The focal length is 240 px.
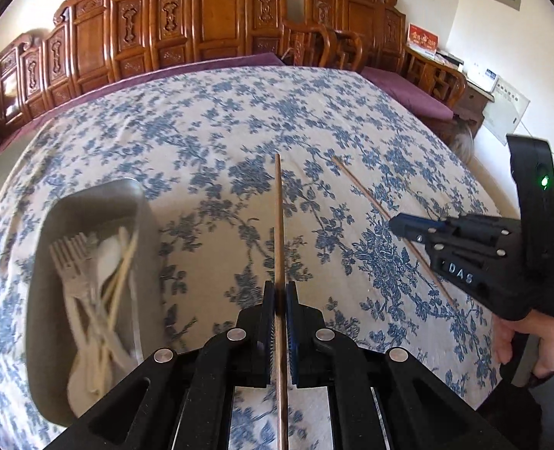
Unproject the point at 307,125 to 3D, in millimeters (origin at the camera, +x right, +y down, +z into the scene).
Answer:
(49, -160, 354)

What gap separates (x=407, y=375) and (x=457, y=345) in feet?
0.63

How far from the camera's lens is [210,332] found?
16.6 centimetres

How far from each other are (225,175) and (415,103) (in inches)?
37.92

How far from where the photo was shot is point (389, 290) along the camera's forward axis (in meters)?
0.20

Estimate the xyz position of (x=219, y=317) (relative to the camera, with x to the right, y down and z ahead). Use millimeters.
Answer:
(-46, 73, 174)

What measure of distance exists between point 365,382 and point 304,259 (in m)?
0.16

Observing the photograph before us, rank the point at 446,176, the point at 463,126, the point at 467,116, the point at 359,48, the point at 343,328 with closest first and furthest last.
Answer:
the point at 343,328, the point at 446,176, the point at 359,48, the point at 467,116, the point at 463,126

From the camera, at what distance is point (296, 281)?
0.20 metres

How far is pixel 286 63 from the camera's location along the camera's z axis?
3.056 feet

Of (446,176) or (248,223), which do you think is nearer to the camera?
(248,223)

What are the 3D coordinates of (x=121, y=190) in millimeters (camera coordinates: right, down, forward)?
(-148, -33, 189)

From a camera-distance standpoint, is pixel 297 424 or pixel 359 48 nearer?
pixel 297 424

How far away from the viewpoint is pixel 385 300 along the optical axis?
192 millimetres

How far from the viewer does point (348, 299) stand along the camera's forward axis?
7.52 inches

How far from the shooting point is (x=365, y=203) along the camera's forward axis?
0.26 m

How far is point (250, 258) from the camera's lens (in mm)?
209

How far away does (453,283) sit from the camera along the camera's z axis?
0.12m

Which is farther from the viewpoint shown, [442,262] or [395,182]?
[395,182]

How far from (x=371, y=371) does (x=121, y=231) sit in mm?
235

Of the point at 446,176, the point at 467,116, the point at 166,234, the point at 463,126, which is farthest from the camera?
the point at 463,126

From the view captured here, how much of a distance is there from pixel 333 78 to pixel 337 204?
18.71 inches

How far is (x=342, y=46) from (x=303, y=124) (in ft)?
2.30
